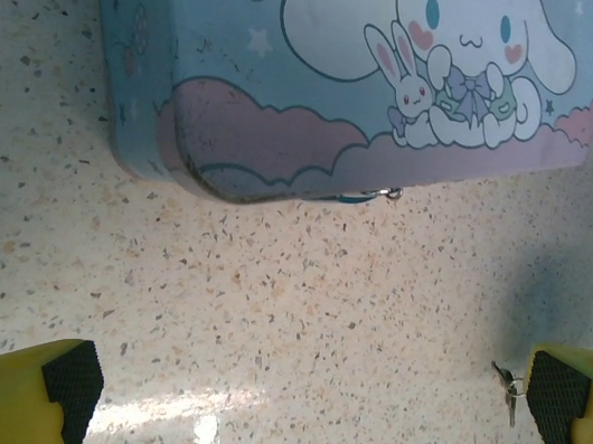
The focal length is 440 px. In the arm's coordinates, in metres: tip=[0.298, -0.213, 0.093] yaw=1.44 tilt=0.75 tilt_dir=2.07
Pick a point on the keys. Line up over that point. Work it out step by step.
Keys: at (508, 390)
Going straight down, the gripper lands at: (176, 287)
Offset right in the picture: about 0.225 m
Offset up in the picture: about -0.103 m
Picture right, in the arm's axes = (cos(yaw), sin(yaw)) = (cos(1.44), sin(1.44)) = (0.130, 0.991)
Picture up, in the arm's axes = (-sin(yaw), cos(yaw)) = (-0.991, 0.130)
Move = offset right * picture right + offset up * picture up = 0.225 * (0.130, 0.991) + (-0.103) * (-0.991, 0.130) = (0.131, 0.210) m
Target = tip + move = (0.298, -0.213) + (0.131, 0.210) = (0.429, -0.003) m
Distance to move = sqrt(0.131^2 + 0.210^2) = 0.248 m
Lined up before moving (within 0.02 m)? 0.248 >= 0.02, so no
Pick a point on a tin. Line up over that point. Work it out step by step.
Tin: at (281, 71)
Going straight down, the gripper lands at: (176, 287)
Offset right in the picture: about -0.003 m
Offset up in the picture: about 0.063 m
Picture right, in the arm's axes = (cos(yaw), sin(yaw)) = (cos(1.44), sin(1.44)) = (0.130, 0.991)
Picture up, in the arm's axes = (-sin(yaw), cos(yaw)) = (-0.991, 0.130)
Move = offset right * picture right + offset up * picture up = -0.003 * (0.130, 0.991) + 0.063 * (-0.991, 0.130) = (-0.063, 0.005) m
Target = tip + move = (0.298, -0.213) + (-0.063, 0.005) = (0.235, -0.208) m
Distance to move = sqrt((-0.063)^2 + 0.005^2) = 0.063 m
Lined up before moving (within 0.02 m)? 0.063 >= 0.02, so no
